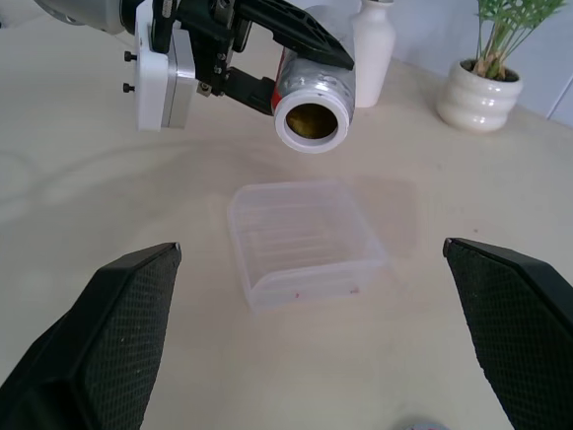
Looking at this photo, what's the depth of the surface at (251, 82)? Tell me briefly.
The depth is 28.5cm.
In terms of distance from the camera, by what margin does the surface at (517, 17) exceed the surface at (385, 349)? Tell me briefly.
19.9cm farther.
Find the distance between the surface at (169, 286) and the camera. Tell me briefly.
The camera is 9.6cm from the surface at (169, 286).
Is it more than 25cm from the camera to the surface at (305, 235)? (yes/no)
yes
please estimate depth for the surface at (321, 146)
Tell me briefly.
Somewhere near 24.7cm.
